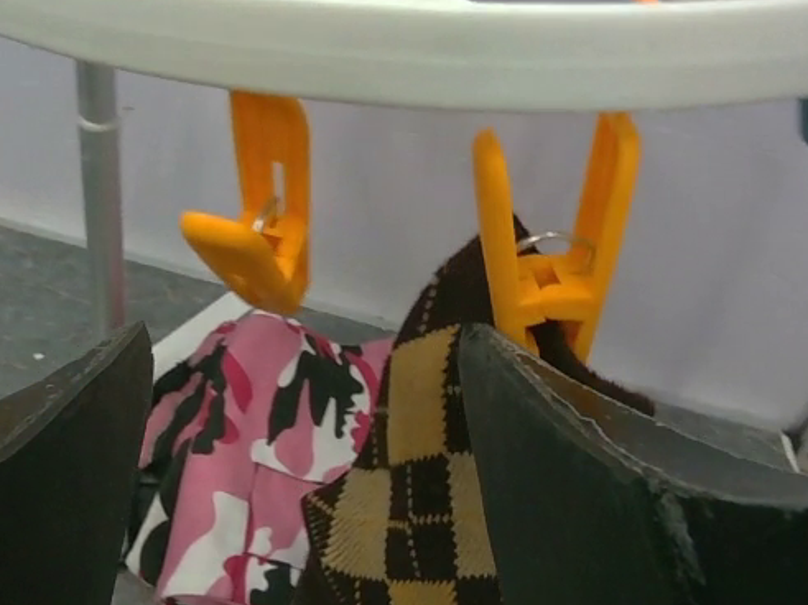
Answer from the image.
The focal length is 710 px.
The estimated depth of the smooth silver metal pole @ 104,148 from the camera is 41.1 cm.
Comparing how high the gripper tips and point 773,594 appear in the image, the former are higher.
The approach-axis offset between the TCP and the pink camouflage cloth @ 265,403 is 16.9 cm.
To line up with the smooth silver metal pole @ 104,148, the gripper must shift left.
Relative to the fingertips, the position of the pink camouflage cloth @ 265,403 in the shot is lower.
